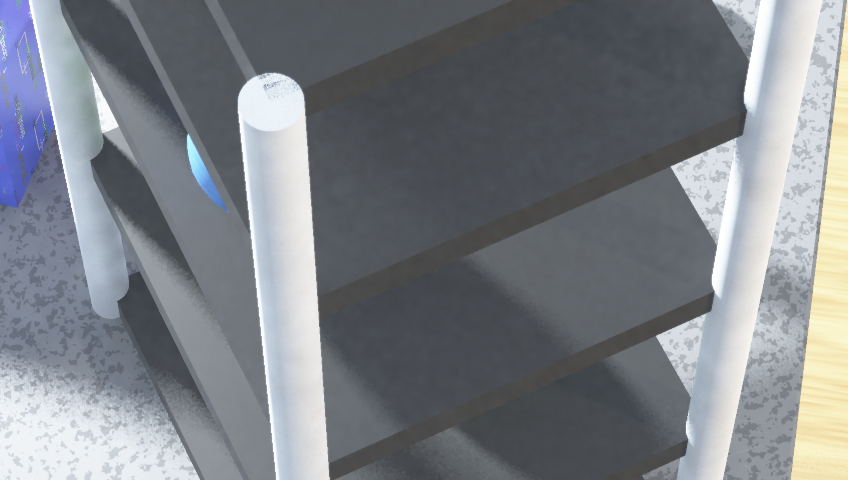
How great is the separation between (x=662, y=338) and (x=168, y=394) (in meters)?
0.24

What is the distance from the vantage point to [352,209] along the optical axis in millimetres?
1138

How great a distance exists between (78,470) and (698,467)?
0.32 meters

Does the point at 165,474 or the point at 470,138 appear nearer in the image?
the point at 470,138

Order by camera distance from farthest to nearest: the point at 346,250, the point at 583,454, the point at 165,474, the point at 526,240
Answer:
the point at 165,474, the point at 583,454, the point at 526,240, the point at 346,250

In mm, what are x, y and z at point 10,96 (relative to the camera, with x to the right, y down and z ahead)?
(-194, -67, 1573)

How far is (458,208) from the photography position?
1.14 metres

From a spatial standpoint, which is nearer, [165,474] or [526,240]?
[526,240]

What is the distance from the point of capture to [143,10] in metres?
1.17

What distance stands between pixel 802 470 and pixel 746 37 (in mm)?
690

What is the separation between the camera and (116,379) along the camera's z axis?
5.258 feet

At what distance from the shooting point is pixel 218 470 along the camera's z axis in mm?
1562

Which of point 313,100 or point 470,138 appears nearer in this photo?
point 313,100

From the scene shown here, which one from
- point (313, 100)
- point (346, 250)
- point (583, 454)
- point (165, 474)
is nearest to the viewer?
point (313, 100)

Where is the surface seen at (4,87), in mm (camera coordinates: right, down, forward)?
(-195, -71, 1559)

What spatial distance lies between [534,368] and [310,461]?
0.10 m

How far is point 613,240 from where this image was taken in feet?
4.25

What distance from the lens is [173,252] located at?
145.2 cm

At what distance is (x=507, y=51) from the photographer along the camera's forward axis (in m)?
1.17

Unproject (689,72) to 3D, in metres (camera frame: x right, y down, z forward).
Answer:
(0.092, -0.058, 1.162)

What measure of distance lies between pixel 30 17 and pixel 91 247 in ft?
0.37

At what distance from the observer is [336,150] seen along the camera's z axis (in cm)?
114.9

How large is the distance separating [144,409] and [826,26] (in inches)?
15.58
